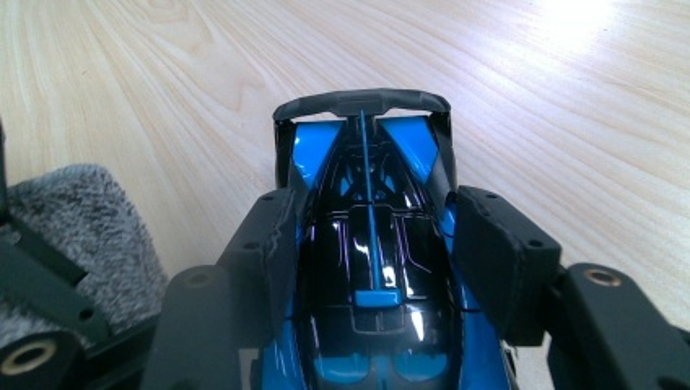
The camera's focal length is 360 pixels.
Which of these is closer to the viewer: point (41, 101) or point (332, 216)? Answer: Point (332, 216)
